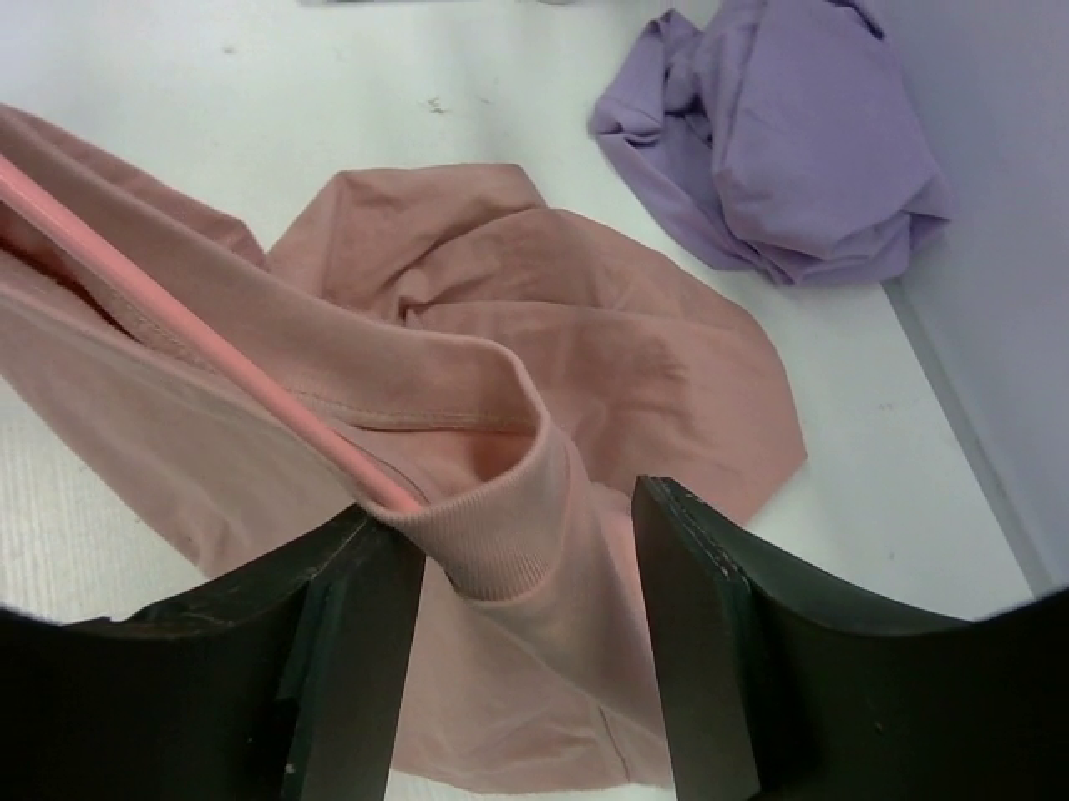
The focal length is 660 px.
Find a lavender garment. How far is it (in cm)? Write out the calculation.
Position in the image: (762, 132)
Edges: (641, 199), (905, 96)
Size in the image = sqrt((905 - 641)^2 + (199 - 96)^2) = 283 px
Actual size ≈ 17.6 cm
Depth = focal length * actual size / size in the image = 660 * 17.6 / 283 = 41.0 cm
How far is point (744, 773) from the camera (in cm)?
7.4
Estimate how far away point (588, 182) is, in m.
0.452
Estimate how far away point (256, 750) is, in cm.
6.4
